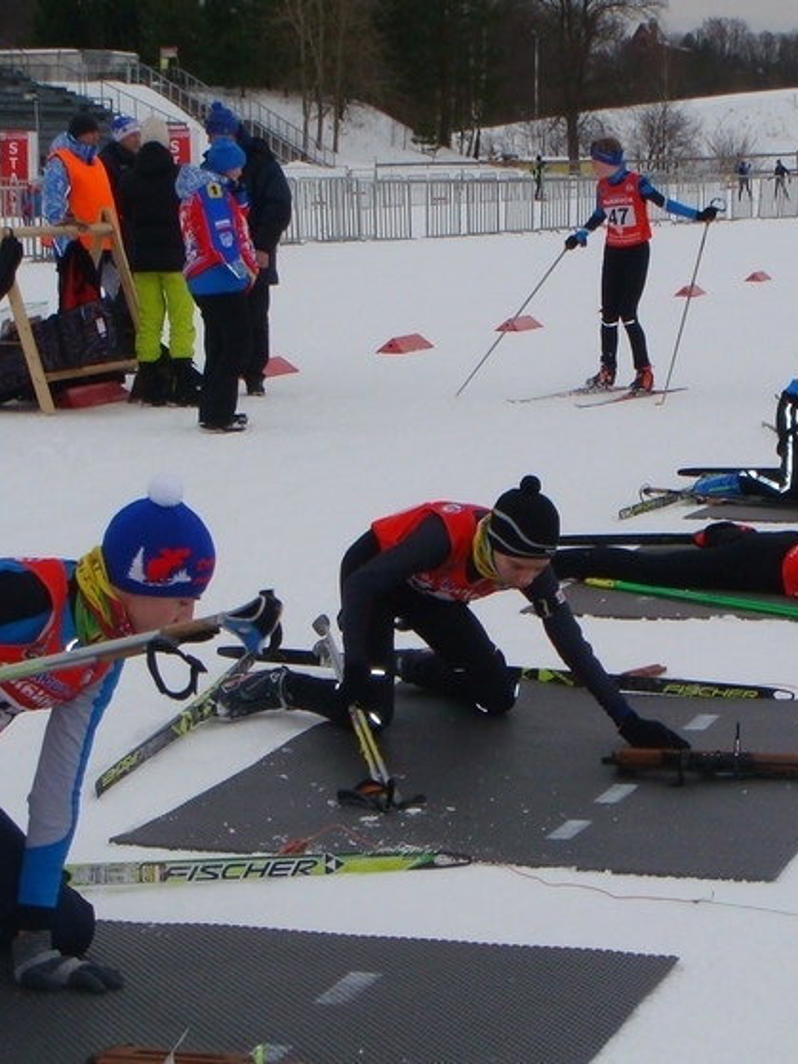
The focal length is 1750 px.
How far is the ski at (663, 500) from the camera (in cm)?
831.2
